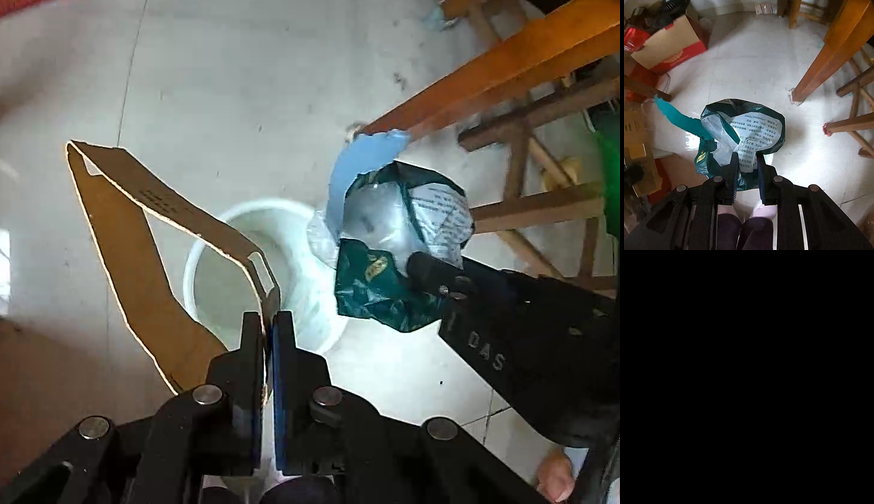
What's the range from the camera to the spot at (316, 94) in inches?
around 22.9in
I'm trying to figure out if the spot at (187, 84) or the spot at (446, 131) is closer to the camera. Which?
the spot at (187, 84)
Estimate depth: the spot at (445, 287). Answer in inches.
around 6.2in
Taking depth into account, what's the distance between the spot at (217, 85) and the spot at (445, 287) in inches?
around 19.5in
